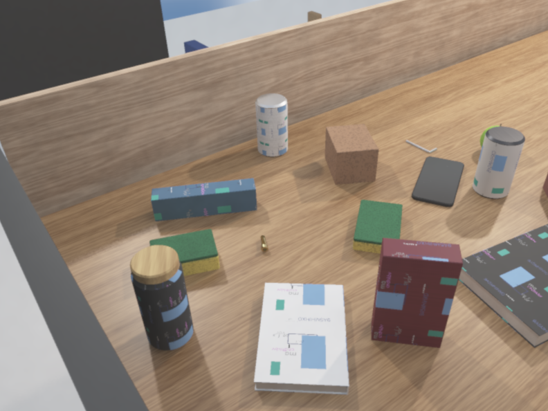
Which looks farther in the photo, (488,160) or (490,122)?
(490,122)

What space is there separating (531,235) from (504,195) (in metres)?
0.138

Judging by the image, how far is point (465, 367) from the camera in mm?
650

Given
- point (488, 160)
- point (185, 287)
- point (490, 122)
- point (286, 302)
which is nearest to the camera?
point (185, 287)

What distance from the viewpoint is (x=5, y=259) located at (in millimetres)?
2243

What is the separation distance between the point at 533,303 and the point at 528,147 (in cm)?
50.4

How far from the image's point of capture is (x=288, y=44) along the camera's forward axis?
1.120m

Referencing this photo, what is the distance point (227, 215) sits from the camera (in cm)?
92.4

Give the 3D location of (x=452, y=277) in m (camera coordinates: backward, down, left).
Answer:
(-0.597, 0.085, -0.213)

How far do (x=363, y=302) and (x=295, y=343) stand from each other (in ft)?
0.453

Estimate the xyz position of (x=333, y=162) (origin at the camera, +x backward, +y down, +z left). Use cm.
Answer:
(-99.4, -8.4, -11.7)

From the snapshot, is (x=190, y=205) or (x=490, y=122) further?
(x=490, y=122)

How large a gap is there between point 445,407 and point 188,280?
0.410 metres

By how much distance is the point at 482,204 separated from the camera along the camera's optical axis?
930 millimetres

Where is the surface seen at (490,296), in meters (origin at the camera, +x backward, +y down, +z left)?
(-0.723, 0.131, -0.313)

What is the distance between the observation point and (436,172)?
1.004 meters

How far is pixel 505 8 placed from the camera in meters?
1.547

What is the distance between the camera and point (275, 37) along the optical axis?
1.091m

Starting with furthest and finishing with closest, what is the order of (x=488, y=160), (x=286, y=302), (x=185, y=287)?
(x=488, y=160)
(x=286, y=302)
(x=185, y=287)

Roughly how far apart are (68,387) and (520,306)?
152.9 cm

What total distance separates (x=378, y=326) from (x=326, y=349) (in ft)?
0.253

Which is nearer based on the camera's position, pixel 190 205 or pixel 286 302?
pixel 286 302

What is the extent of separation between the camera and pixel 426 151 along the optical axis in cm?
108.3
